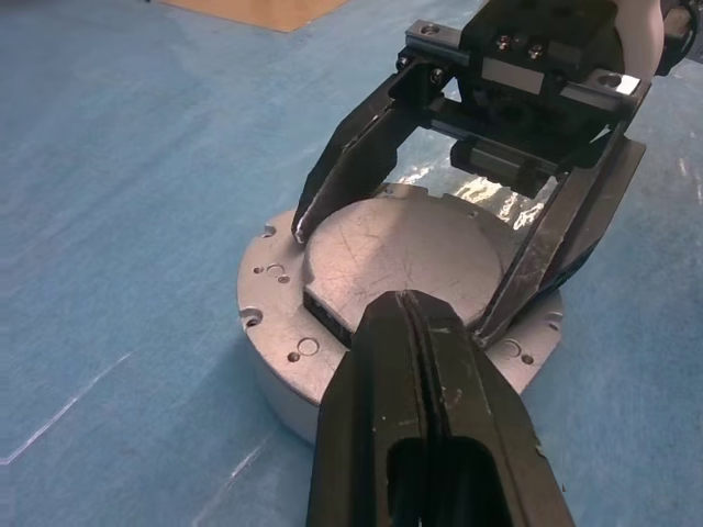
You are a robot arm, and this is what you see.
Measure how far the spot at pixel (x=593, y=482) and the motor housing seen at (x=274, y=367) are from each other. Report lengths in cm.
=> 10.3 centimeters or so.
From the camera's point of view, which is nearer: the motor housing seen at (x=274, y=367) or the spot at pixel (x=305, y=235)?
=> Pretty sure it's the motor housing seen at (x=274, y=367).
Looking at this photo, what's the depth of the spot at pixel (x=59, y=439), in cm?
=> Roughly 12.5 centimeters.
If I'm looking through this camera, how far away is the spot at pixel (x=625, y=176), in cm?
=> 11.4 centimeters.
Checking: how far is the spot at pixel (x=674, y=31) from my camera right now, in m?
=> I'd say 0.139 meters.
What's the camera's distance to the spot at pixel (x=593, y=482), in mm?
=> 128 millimeters or so.
